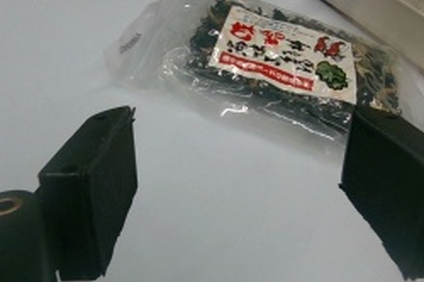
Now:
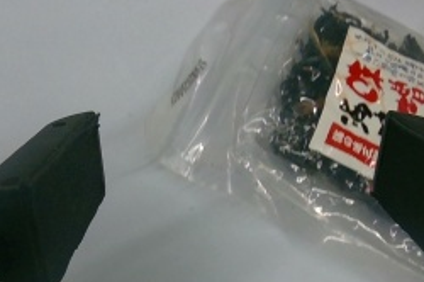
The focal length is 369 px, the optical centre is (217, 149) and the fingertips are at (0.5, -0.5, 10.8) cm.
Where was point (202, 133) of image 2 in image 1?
[143, 67]
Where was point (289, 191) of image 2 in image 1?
[199, 89]
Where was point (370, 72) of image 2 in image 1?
[246, 26]
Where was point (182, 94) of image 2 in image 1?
[127, 49]
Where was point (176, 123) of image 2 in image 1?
[125, 63]
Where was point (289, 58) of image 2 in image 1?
[194, 25]
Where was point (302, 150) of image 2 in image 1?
[205, 68]
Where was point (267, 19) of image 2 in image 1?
[178, 8]
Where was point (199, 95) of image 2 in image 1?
[138, 50]
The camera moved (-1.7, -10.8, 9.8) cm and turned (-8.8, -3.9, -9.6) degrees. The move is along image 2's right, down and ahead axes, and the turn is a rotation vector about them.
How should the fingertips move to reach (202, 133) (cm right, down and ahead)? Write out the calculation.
Same point in image 1: (143, 67)
Lens distortion: small
With the camera's turn undone = (143, 67) rotated by (8.8, 3.9, 9.6) degrees = (186, -3)
Parallax in y = -3 - 133 = -136 px
Pixels from centre = -3 - 149 = -152 px
Depth = (focal length * move down - pixels from centre * move ahead) / parallax = (369 * (-10.8) - (-152) * 9.8) / (-136) = (-3985.2 - (-1489.6)) / (-136) = -2495.6 / (-136) = 18.3 cm
Right of the camera = (x - centre x) * depth / focal length = (202 - 217) * 18.3 / 369 = -0.7 cm
Down from the camera = (y - centre y) * depth / focal length = (133 - 149) * 18.3 / 369 = -0.8 cm
From the fingertips = (right, down, depth) - fingertips = (-0.7, -0.8, 18.3) - (0.5, -0.5, 10.8) = (-1.2, -0.3, 7.5) cm
Between the fingers? no
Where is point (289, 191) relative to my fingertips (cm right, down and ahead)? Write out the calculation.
Same point in image 1: (199, 89)
Lens distortion: small
With the camera's turn undone = (199, 89) rotated by (8.8, 3.9, 9.6) degrees = (239, 29)
Parallax in y = 29 - 191 = -162 px
Pixels from centre = 29 - 149 = -120 px
Depth = (focal length * move down - pixels from centre * move ahead) / parallax = (369 * (-10.8) - (-120) * 9.8) / (-162) = (-3985.2 - (-1176)) / (-162) = -2809.2 / (-162) = 17.3 cm
Right of the camera = (x - centre x) * depth / focal length = (289 - 217) * 17.3 / 369 = 3.4 cm
Down from the camera = (y - centre y) * depth / focal length = (191 - 149) * 17.3 / 369 = 2.0 cm
From the fingertips = (right, down, depth) - fingertips = (3.4, 2.0, 17.3) - (0.5, -0.5, 10.8) = (2.9, 2.5, 6.5) cm
Between the fingers? no
